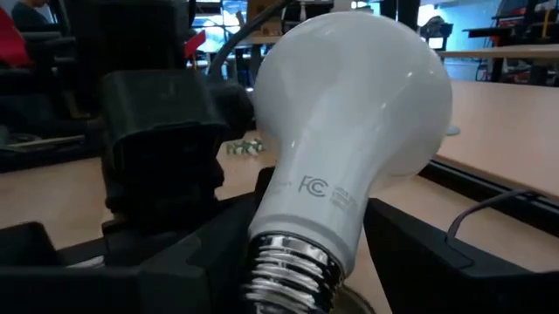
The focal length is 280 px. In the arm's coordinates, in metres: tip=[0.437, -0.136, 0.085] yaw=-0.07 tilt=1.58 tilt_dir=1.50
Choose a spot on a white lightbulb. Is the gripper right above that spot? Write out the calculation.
White lightbulb: at (350, 113)
Where the gripper would land: (310, 205)
Offset right in the image: about 0.015 m
Offset up in the image: about 0.004 m
Image right, in the arm's axes = (cos(yaw), sin(yaw)) = (cos(-0.07), sin(-0.07)) = (0.998, -0.070)
Image up, in the arm's axes = (-sin(yaw), cos(yaw)) = (0.070, 0.998)
Move = offset right * image right + offset up * image up = 0.015 * (0.998, -0.070) + 0.004 * (0.070, 0.998) = (0.015, 0.003) m
Goal = tip + move = (0.437, -0.136) + (0.015, 0.003) = (0.452, -0.133) m
Distance to move = sqrt(0.015^2 + 0.003^2) = 0.015 m
Lined up (within 0.02 m)? 0.015 < 0.02, so yes
